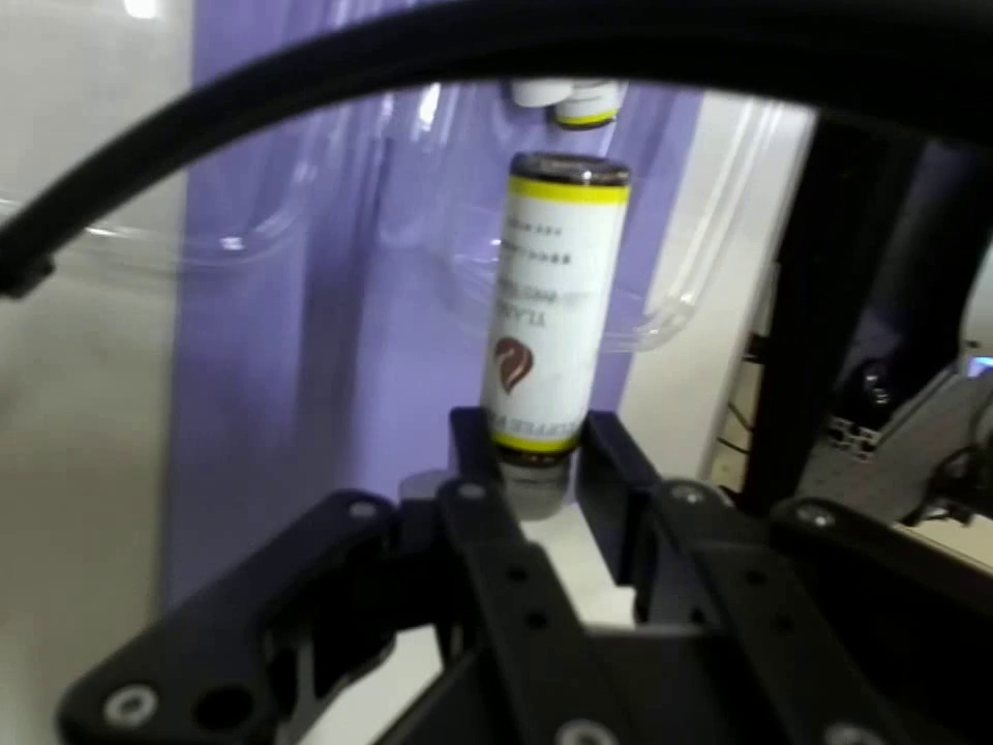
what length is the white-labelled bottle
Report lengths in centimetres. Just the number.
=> 7.8
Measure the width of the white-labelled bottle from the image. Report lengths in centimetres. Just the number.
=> 2.3
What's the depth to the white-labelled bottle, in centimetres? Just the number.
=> 15.0
